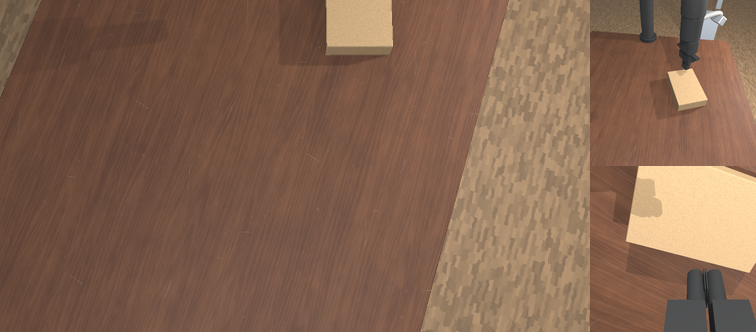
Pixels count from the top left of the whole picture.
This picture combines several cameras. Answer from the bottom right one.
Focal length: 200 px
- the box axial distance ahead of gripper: 8.6 cm.
